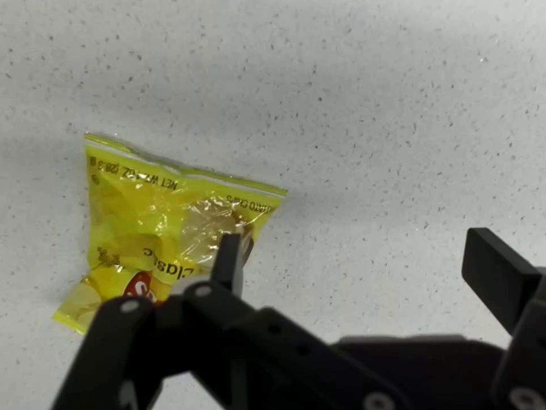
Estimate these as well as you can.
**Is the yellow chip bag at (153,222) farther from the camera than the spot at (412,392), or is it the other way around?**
The yellow chip bag at (153,222) is more distant.

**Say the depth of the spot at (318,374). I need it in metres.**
That's 0.077 m.

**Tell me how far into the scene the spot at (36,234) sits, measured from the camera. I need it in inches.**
Approximately 12.1 in.

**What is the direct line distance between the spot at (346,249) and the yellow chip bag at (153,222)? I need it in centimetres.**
About 14.3 cm.

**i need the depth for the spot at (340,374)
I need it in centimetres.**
Around 7.7 cm.

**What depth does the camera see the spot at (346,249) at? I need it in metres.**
Roughly 0.315 m.

